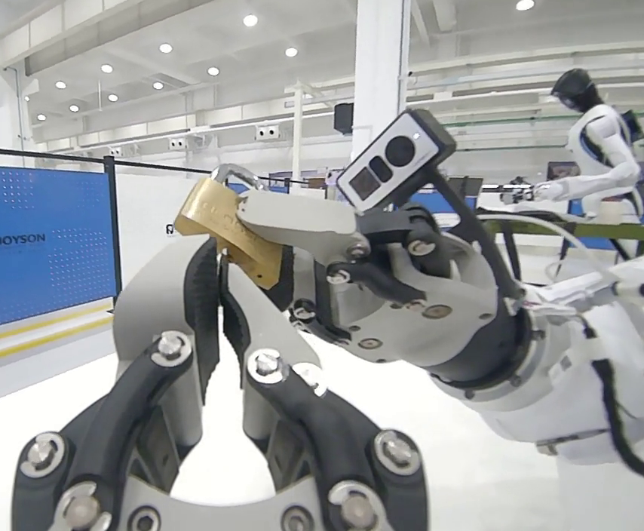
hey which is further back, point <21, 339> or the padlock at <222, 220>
Probably point <21, 339>.
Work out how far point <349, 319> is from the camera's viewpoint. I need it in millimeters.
The camera is 180 mm from point <349, 319>.
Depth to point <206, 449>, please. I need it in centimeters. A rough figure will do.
Roughly 36 cm from the viewpoint.
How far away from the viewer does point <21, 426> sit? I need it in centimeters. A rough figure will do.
The depth is 34 cm.
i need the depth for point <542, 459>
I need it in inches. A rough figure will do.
Point <542, 459> sits about 17 in away.
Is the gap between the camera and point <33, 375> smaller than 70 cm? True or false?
False.
